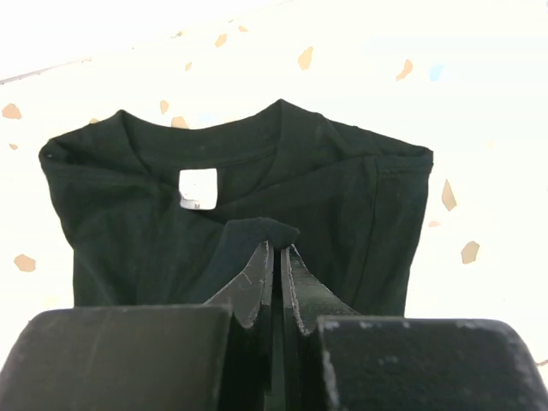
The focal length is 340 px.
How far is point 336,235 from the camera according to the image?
23.7cm

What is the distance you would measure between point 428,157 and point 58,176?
0.885ft

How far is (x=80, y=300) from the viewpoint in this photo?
268 millimetres

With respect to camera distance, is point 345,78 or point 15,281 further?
point 15,281

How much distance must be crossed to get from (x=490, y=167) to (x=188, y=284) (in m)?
0.233

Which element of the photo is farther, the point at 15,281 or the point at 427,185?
the point at 15,281

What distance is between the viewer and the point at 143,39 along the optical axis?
10.38 inches

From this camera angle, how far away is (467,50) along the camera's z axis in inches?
9.49

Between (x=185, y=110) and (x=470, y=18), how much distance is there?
221 millimetres

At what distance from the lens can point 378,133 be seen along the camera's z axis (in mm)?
248

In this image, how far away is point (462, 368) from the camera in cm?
2.8

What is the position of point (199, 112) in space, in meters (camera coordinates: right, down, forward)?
(-0.063, -0.076, 0.261)

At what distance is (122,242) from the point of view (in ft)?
0.815

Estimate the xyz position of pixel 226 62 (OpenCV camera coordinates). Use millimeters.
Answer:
(-42, -114, 258)

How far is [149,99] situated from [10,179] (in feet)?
0.450

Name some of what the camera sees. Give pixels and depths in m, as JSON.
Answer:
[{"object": "black cloth", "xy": [112, 214], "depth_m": 0.248}, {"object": "white tag", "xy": [199, 188], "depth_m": 0.252}]

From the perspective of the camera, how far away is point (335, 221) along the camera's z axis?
9.35 inches

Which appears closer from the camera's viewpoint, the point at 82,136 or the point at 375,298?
the point at 375,298
